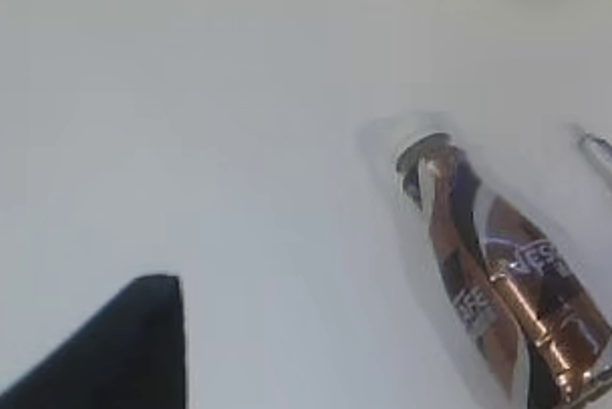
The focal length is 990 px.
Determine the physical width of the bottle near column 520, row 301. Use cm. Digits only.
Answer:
5.4
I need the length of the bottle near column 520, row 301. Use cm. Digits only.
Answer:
14.7
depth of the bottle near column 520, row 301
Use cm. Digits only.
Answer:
45.0
